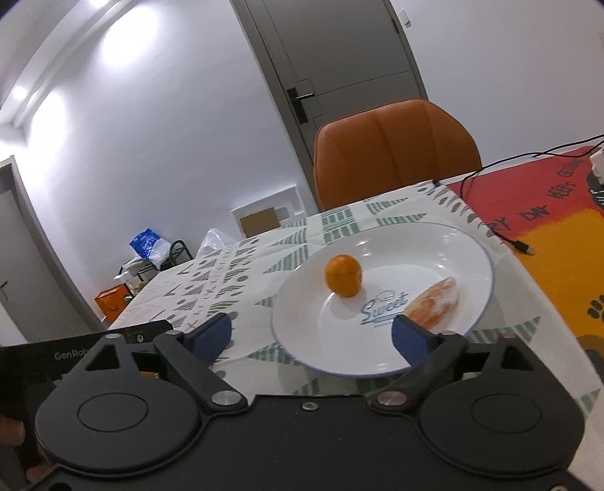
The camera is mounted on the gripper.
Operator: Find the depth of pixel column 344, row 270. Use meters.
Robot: roughly 0.28 m
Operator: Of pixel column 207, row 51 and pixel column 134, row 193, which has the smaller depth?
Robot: pixel column 207, row 51
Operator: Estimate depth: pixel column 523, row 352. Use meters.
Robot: roughly 0.06 m
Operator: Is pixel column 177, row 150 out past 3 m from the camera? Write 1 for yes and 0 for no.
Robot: 0
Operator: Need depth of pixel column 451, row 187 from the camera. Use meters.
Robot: roughly 0.45 m
